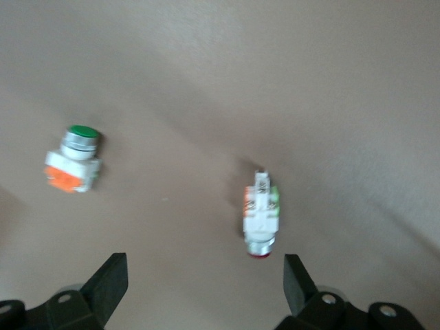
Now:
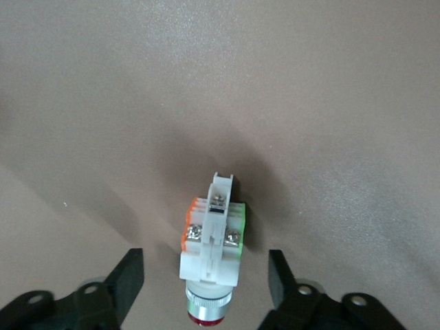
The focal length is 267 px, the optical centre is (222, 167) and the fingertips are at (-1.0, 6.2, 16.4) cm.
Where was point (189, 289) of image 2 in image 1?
[249, 238]
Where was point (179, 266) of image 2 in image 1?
[242, 224]
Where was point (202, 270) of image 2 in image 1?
[256, 226]
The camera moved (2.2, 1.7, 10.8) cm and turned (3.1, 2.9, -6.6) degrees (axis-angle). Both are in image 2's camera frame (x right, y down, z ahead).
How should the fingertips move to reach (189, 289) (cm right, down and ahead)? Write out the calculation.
Match in image 1: (249, 238)
Lens distortion: small
With the camera's turn undone = (249, 238) rotated by (-3.1, -2.9, 6.6) degrees = (226, 255)
Parallax in x = 226 - 189 = 37 px
Pixels from centre = 226 - 222 = 4 px
Depth = (focal length × move right - pixels from centre × move ahead) / parallax = (267 × 2.2 - 4 × 10.8) / 37 = (587.4 - 43.2) / 37 = 544.2 / 37 = 14.7 cm
Right of the camera = (x - centre x) × depth / focal length = (189 - 222) × 14.7 / 267 = -1.8 cm
Down from the camera = (y - centre y) × depth / focal length = (289 - 167) × 14.7 / 267 = 6.7 cm
Offset = (right, down, depth) - fingertips = (-1.8, 6.7, 14.7) - (-1.0, 6.2, 16.4) = (-0.8, 0.5, -1.7) cm
Between the fingers? yes
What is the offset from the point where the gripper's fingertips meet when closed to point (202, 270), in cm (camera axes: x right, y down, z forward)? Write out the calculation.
Match in image 1: (256, 226)
Lens distortion: small
With the camera's turn undone = (256, 226) rotated by (-3.1, -2.9, 6.6) degrees = (235, 244)
Parallax in x = 235 - 202 = 33 px
Pixels from centre = 235 - 222 = 13 px
Depth = (focal length × move right - pixels from centre × move ahead) / parallax = (267 × 2.2 - 13 × 10.8) / 33 = (587.4 - 140.4) / 33 = 447 / 33 = 13.5 cm
Right of the camera = (x - centre x) × depth / focal length = (202 - 222) × 13.5 / 267 = -1.0 cm
Down from the camera = (y - centre y) × depth / focal length = (270 - 167) × 13.5 / 267 = 5.2 cm
Offset = (right, down, depth) - fingertips = (-1.0, 5.2, 13.5) - (-1.0, 6.2, 16.4) = (0.0, -1.0, -2.9) cm
Between the fingers? maybe
